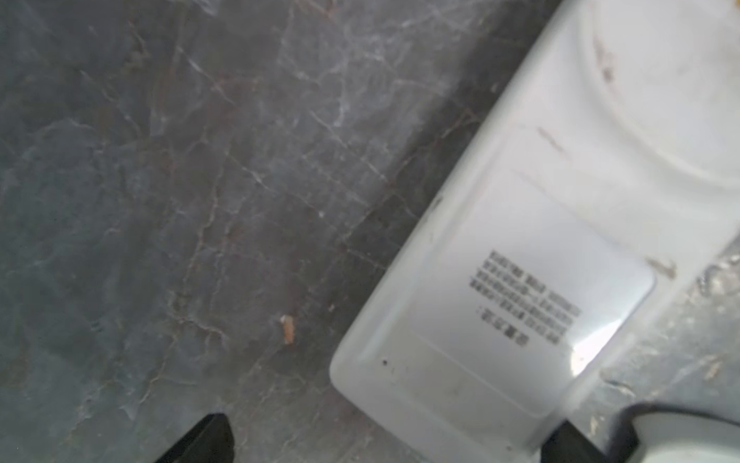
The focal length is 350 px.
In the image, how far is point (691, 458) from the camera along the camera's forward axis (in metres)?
0.087

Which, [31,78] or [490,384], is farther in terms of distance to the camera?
[31,78]

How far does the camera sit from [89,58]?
0.100 m

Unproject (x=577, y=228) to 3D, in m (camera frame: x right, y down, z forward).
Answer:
(0.045, -0.001, 0.074)

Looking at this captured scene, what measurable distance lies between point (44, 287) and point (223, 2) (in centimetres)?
10.3

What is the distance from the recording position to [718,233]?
2.73 inches

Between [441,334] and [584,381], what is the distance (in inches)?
1.35

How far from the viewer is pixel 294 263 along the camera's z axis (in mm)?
102

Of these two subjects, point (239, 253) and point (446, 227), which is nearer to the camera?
point (446, 227)

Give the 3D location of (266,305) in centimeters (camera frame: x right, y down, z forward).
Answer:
(-3.1, 2.1, 10.7)

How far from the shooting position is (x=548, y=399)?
0.081 meters

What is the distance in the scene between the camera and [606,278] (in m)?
0.075

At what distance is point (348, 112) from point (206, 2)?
1.75 inches

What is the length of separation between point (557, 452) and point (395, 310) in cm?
5.2

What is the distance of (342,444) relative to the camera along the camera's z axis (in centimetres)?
11.2

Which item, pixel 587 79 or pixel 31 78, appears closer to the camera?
pixel 587 79

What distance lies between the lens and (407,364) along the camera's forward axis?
86 mm

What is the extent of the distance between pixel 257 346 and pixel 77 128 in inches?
3.11

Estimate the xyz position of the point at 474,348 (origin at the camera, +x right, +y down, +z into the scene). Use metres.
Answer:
(0.025, 0.026, 0.083)

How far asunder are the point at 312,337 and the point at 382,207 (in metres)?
0.043

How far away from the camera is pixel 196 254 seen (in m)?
0.107
